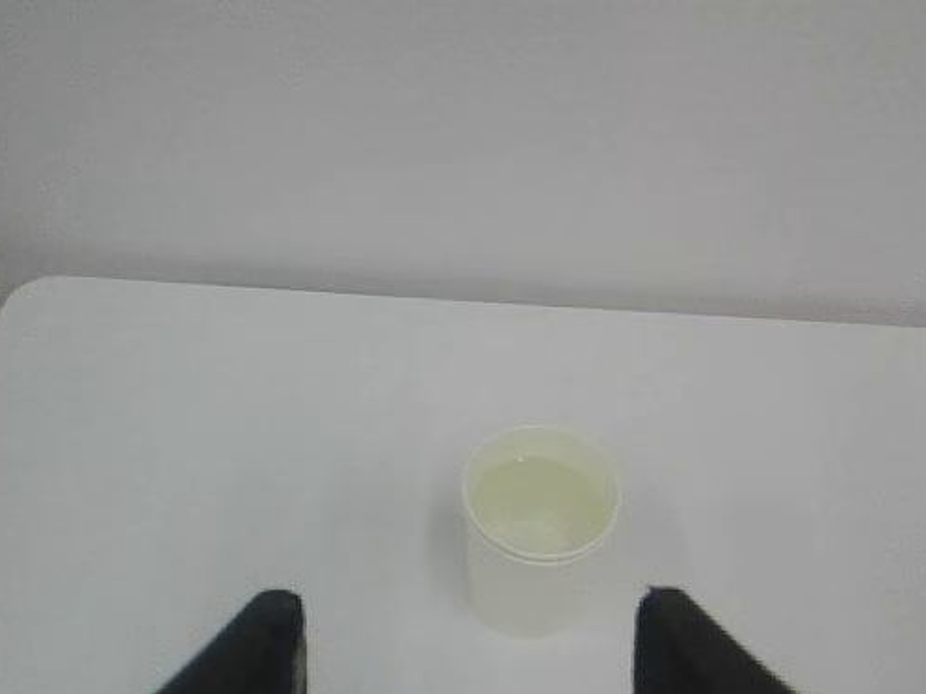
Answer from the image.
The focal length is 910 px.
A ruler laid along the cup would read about 10.2 cm.
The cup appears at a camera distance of 45.9 cm.
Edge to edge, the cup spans 6.4 cm.
